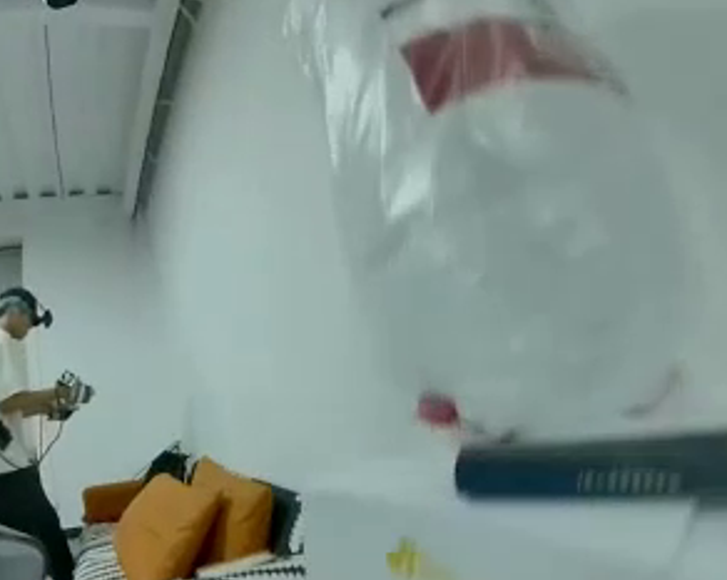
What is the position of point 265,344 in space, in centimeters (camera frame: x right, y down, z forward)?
(-32.8, 18.0, 125.0)

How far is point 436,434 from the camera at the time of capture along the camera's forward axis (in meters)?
0.685

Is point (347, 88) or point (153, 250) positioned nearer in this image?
point (347, 88)

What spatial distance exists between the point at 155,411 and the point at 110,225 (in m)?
1.532

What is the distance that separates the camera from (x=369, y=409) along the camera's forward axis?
84.0 centimetres

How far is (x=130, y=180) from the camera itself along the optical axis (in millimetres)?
2688

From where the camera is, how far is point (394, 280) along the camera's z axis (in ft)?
2.636

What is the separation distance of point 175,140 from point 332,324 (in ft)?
6.662

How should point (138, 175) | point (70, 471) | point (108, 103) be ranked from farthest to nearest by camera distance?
point (138, 175) → point (108, 103) → point (70, 471)

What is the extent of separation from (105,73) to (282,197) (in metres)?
1.932

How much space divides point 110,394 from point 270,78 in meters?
2.163

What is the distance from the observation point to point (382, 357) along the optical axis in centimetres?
81.7

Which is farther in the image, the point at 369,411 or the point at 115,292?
the point at 115,292

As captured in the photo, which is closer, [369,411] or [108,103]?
[369,411]

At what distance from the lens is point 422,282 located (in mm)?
746

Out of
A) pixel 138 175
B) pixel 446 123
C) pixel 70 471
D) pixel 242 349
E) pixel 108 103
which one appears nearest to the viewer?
pixel 446 123

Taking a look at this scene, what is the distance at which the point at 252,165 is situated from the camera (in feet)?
4.747

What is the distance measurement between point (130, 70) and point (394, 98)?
7.263 feet

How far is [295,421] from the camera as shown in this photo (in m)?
1.057

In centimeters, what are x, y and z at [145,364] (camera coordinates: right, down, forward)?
(-152.0, 48.0, 231.8)

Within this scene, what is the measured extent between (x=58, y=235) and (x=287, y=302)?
237.4cm

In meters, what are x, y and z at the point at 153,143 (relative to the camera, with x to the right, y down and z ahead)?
(-1.565, -1.268, 2.720)

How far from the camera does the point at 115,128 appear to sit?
255.3 cm
